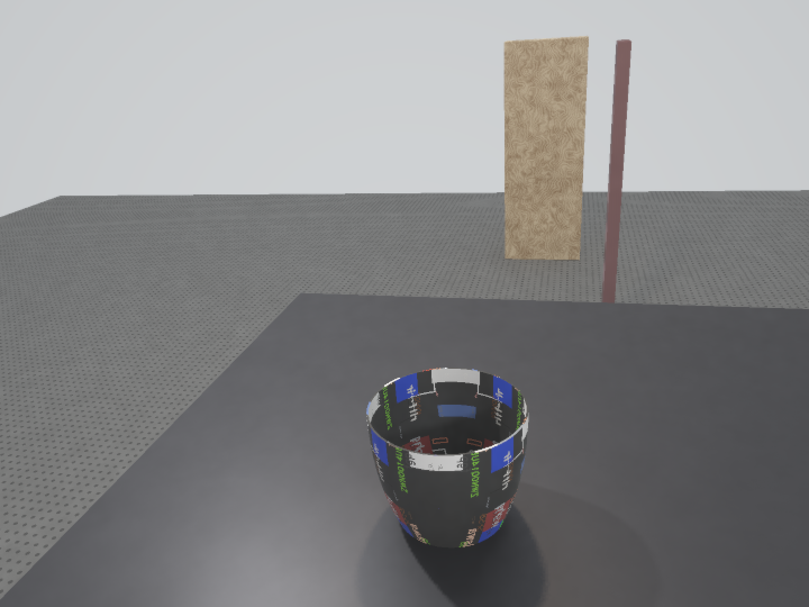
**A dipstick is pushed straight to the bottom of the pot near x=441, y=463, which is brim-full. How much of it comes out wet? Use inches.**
5.0 in

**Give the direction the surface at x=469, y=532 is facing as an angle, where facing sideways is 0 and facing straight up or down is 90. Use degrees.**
17°

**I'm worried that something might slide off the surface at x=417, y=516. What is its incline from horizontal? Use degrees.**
77°

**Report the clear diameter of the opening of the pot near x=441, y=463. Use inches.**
6.3 in

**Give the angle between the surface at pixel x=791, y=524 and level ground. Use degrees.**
0°

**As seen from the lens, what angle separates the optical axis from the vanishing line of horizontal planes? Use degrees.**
23°

